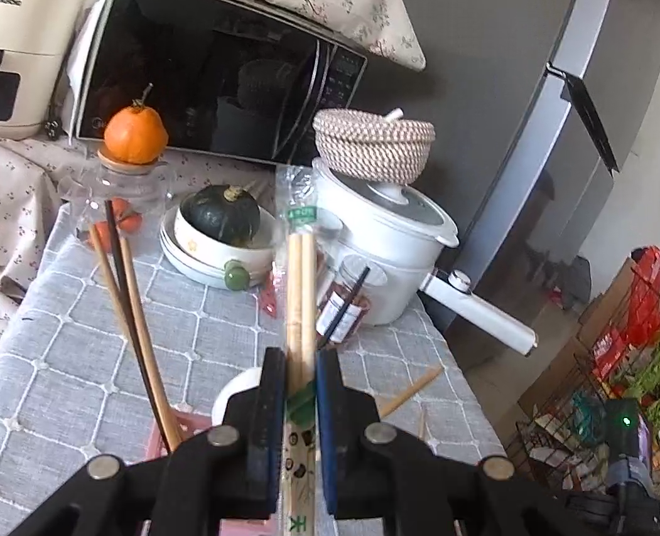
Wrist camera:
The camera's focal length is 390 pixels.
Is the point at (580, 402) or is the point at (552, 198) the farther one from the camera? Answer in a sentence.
The point at (552, 198) is deeper.
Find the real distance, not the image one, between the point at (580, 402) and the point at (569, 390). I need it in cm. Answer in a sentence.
The distance is about 8.1 centimetres.
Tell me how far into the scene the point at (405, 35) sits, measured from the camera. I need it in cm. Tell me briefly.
Somewhere near 58.1 centimetres.
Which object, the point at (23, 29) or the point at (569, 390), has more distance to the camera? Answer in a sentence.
It's the point at (569, 390).
